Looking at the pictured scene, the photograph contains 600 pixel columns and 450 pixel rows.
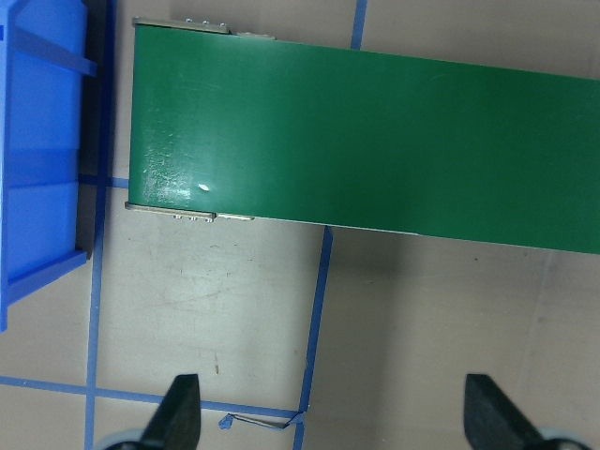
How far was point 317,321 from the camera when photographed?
475 millimetres

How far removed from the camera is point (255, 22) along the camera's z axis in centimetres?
42.2

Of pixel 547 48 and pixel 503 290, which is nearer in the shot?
pixel 547 48

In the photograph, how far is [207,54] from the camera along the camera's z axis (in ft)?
1.185

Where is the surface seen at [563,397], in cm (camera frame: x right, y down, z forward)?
(29.8, 19.4, 49.3)

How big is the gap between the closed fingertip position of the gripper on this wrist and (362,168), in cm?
24.7

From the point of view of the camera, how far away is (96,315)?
0.472 meters

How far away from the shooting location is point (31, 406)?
1.608 ft

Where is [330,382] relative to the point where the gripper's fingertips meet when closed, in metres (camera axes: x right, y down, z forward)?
(0.019, 0.118, 0.328)

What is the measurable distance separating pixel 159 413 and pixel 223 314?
36.1 cm

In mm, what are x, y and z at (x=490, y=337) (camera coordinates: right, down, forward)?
(208, 122, 480)

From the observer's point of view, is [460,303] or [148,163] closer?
[148,163]

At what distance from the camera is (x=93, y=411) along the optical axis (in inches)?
19.35

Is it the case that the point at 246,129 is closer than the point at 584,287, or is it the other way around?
the point at 246,129

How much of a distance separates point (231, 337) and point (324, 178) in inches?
8.46

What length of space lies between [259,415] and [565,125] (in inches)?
16.83

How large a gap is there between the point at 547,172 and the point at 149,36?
0.360 meters

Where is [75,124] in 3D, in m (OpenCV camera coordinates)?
(-0.220, -0.099, 0.421)

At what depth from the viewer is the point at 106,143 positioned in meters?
0.440

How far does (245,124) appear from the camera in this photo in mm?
372

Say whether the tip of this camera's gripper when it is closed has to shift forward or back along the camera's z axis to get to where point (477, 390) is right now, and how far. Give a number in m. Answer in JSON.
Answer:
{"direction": "back", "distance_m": 0.026}

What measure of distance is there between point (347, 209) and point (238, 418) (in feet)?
0.923

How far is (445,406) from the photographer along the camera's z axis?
1.621 ft

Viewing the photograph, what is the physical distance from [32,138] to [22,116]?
0.073 feet

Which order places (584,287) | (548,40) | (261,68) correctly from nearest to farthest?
(261,68), (548,40), (584,287)

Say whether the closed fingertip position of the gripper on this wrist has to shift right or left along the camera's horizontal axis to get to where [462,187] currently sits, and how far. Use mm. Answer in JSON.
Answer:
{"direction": "right", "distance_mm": 129}

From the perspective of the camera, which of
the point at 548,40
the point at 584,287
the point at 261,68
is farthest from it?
the point at 584,287
